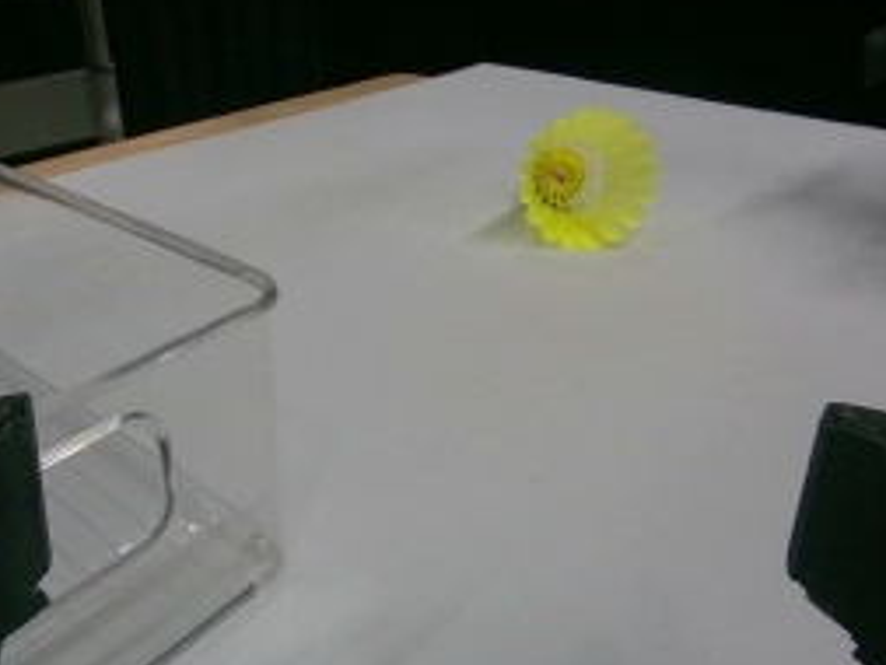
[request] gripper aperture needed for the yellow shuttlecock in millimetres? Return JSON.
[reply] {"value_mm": 63}
